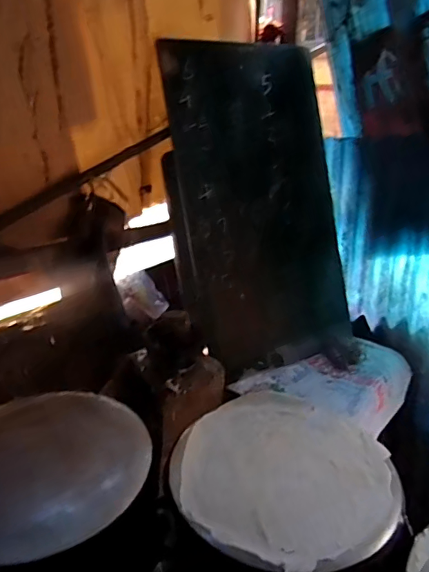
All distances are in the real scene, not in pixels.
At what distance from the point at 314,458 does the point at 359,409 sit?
428 millimetres

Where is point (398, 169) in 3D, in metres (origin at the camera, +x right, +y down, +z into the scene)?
(0.518, -0.328, 1.320)

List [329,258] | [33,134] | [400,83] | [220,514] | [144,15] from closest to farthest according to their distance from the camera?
[220,514] < [33,134] < [144,15] < [400,83] < [329,258]

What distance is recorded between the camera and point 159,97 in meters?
1.238

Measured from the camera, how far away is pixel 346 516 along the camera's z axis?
2.426 ft

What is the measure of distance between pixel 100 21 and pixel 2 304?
70.0 cm

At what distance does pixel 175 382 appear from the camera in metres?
1.110

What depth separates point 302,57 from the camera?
135.3cm

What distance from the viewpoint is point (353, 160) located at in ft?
4.590

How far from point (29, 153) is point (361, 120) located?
92.2cm

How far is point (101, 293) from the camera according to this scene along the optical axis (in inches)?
48.30

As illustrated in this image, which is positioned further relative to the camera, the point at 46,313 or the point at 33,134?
the point at 46,313

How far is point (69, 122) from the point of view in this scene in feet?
3.502

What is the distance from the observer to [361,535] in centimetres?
70.8

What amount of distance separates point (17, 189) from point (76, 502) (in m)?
0.668

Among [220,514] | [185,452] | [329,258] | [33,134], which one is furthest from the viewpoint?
[329,258]

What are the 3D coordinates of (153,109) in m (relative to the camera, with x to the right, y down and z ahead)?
(-0.164, -0.474, 1.253)

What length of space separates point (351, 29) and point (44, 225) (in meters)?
0.997

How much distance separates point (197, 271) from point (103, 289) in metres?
0.250

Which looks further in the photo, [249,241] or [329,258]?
[329,258]

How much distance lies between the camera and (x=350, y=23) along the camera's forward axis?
1.302m

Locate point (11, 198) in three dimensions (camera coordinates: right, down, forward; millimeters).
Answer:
(-455, -195, 1047)

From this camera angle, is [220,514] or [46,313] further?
[46,313]
